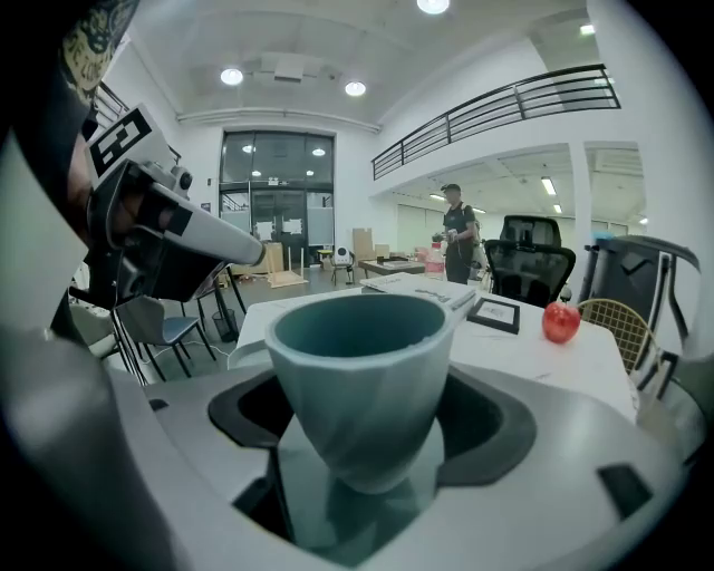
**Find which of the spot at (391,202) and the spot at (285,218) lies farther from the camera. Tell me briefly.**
The spot at (391,202), I'd say.

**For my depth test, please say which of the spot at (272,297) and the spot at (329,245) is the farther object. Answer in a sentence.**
The spot at (329,245) is more distant.

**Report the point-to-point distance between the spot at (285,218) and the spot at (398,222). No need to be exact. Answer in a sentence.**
That's roughly 4.0 metres.

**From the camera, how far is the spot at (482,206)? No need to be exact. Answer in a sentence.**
The spot at (482,206) sits about 4.9 metres away.

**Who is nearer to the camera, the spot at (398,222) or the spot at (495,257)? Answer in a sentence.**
The spot at (495,257) is closest.

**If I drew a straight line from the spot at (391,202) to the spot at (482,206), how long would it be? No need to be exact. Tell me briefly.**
roughly 3.3 metres

